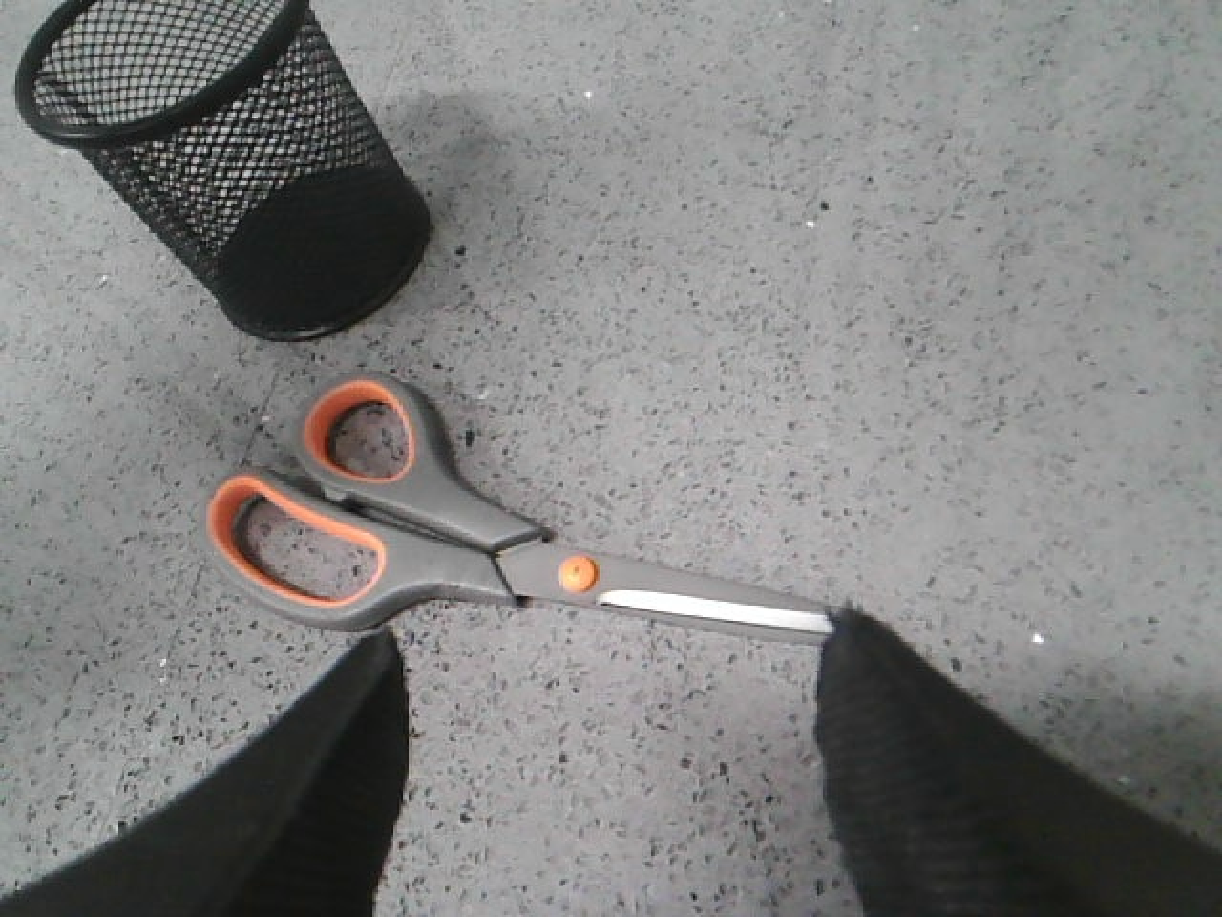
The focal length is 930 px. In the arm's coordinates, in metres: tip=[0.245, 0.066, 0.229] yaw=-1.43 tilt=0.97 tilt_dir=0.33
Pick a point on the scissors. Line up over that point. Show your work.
Scissors: pixel (443, 543)
Going straight down, the gripper lands at: (766, 853)
Error right in the image ≈ -0.077 m
Error up in the image ≈ 0.083 m
Image right, in the arm's axes = (cos(yaw), sin(yaw)) = (cos(-1.43), sin(-1.43)) = (0.140, -0.990)
Image up, in the arm's axes = (-sin(yaw), cos(yaw)) = (0.990, 0.140)
Move = error right × image right + error up × image up = -0.077 × (0.140, -0.990) + 0.083 × (0.990, 0.140) = (0.071, 0.088) m
New position = tip + move = (0.245, 0.066) + (0.071, 0.088) = (0.316, 0.154) m
Length of the move = √(0.071² + 0.088²) = 0.113 m
Lined up before moving (within 0.02 m)? 0.113 ≥ 0.02, so no
